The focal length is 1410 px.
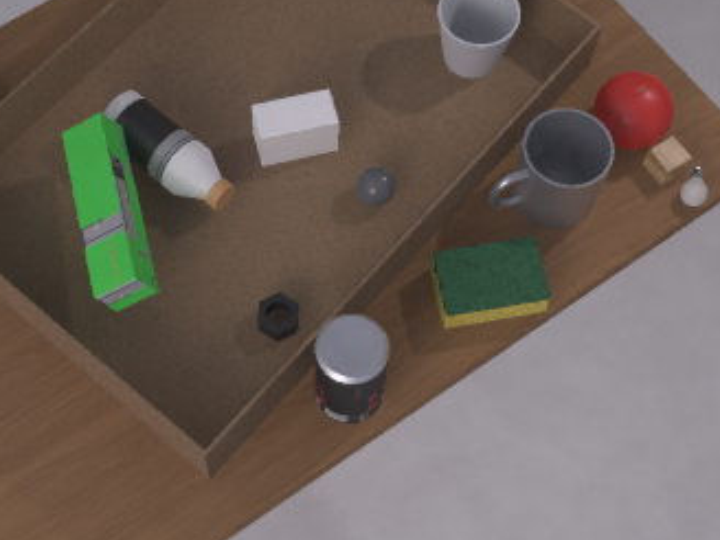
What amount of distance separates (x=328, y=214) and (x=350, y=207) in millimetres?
24

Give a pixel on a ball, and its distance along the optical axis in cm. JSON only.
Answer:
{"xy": [376, 185], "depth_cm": 140.1}

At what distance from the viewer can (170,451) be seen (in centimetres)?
132.6

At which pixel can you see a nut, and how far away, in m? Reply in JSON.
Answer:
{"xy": [284, 328], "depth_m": 1.355}

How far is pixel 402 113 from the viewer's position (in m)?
1.480

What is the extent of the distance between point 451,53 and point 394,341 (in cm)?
31.2

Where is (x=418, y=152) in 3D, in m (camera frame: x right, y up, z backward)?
(0.060, 0.122, -1.461)

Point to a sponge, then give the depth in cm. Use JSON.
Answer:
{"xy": [490, 282], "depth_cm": 136.7}

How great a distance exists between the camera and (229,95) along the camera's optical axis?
1482mm

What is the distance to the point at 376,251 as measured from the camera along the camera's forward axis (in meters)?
1.414

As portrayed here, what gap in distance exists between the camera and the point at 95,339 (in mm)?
1366

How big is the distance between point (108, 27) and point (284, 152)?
0.230 metres

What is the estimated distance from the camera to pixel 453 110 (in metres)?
1.483

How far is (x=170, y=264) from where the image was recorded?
1400 mm

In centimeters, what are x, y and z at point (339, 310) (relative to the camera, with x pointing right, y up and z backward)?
(-1.9, -3.8, -130.9)

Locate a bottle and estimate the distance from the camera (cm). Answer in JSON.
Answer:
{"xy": [167, 152], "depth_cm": 138.8}

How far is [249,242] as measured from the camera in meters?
1.413
